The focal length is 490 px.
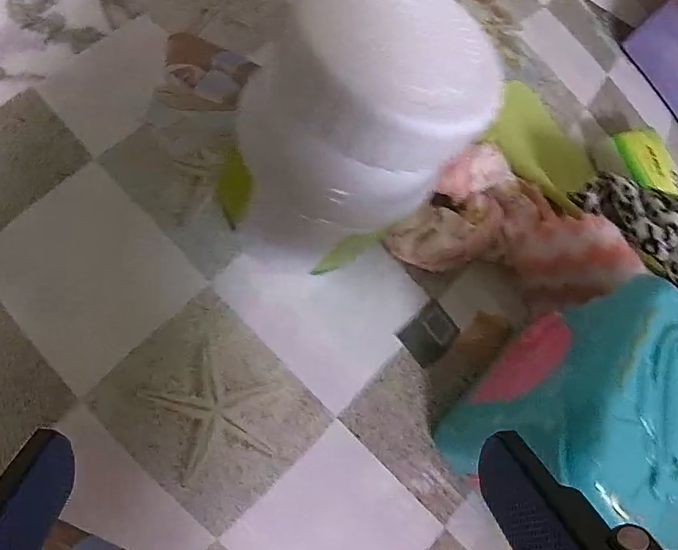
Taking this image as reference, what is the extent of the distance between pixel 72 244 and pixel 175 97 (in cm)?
7.4

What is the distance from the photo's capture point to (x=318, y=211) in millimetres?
122

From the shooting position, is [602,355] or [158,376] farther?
[158,376]

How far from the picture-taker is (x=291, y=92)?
3.79 inches

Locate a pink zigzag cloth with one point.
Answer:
(563, 243)

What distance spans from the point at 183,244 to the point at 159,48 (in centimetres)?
9.3

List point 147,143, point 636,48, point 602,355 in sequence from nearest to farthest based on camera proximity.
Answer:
point 602,355, point 147,143, point 636,48

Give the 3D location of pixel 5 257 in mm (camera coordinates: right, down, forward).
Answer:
(-118, -8, 146)

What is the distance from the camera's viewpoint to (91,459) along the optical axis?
13.9 centimetres

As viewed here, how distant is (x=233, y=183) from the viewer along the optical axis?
0.466 feet

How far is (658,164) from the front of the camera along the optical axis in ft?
0.821

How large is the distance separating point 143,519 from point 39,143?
14.6 centimetres

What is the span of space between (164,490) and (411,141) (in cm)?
13.3

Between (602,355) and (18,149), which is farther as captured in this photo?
(18,149)

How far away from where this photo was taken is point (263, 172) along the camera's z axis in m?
0.120

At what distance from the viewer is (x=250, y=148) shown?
0.120 metres

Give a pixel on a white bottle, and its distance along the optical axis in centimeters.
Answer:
(372, 100), 8.8 centimeters

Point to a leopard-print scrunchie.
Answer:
(651, 227)

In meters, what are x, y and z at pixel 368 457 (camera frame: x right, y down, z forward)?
(0.012, 0.067, 0.172)

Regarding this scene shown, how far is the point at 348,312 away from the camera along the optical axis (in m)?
0.184
